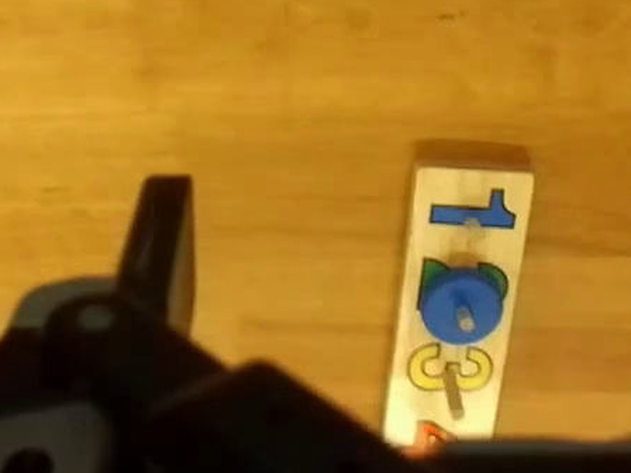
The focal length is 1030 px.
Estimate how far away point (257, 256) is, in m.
0.49
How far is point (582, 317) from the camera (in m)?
0.50
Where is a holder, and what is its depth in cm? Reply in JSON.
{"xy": [426, 242], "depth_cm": 47.5}
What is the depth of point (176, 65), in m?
0.46
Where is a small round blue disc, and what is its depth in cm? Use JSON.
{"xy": [462, 304], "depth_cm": 47.4}
